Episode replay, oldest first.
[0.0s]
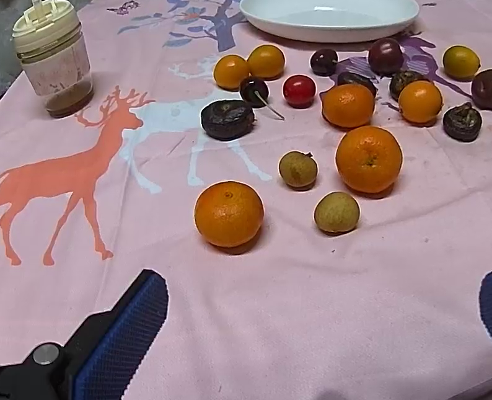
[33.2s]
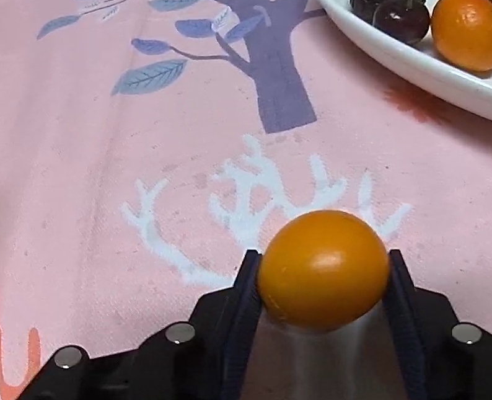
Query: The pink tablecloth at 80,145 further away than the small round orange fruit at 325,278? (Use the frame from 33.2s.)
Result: yep
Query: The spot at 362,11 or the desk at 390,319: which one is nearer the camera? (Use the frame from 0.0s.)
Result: the desk at 390,319
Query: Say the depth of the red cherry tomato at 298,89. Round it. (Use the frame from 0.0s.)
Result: ~33 cm
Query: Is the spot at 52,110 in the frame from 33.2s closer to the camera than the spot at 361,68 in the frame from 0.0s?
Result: yep
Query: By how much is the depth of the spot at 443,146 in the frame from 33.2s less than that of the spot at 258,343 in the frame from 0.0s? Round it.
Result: 4 cm
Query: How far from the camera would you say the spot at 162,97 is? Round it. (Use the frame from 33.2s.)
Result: ~18 cm
